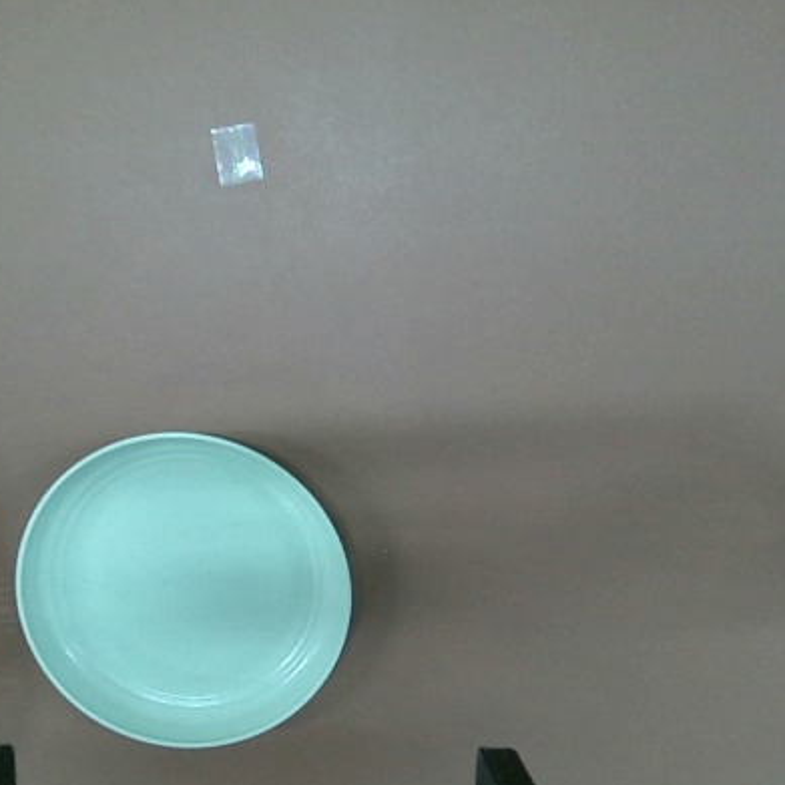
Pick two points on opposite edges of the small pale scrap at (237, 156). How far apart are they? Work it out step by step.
Actual span: about 3.2 cm
Edge pixels: (232, 124), (242, 184)
Apparent span = sqrt((242 - 232)^2 + (184 - 124)^2) = 61 px
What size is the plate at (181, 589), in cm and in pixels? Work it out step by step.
Actual span: about 19.9 cm
Edge pixels: (17, 591), (352, 591)
Apparent span = 352 - 17 = 335 px
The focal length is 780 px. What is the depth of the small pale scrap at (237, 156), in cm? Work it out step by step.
Distance from the camera = focal length * actual span / apparent span = 780 * 3.2 / 61 = 40.9 cm
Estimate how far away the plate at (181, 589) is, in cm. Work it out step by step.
Distance from the camera = focal length * actual span / apparent span = 780 * 19.9 / 335 = 46.3 cm
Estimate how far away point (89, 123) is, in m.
0.424
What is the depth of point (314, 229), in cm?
43.3
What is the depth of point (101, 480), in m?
0.460
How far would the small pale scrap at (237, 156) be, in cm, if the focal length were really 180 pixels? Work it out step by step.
Distance from the camera = focal length * actual span / apparent span = 180 * 3.2 / 61 = 9.4 cm
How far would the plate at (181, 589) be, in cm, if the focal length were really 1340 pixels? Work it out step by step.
Distance from the camera = focal length * actual span / apparent span = 1340 * 19.9 / 335 = 79.6 cm
